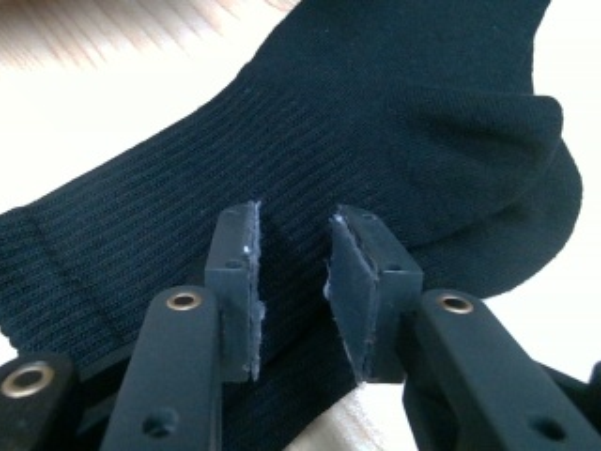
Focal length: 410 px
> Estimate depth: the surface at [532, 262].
About 110 mm.
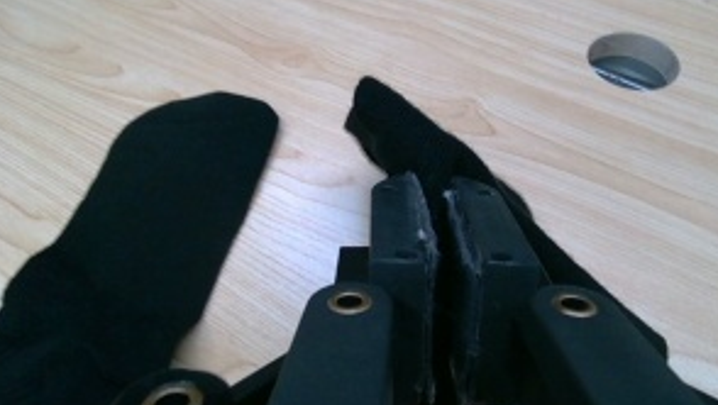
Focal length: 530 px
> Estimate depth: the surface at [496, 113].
About 275 mm.
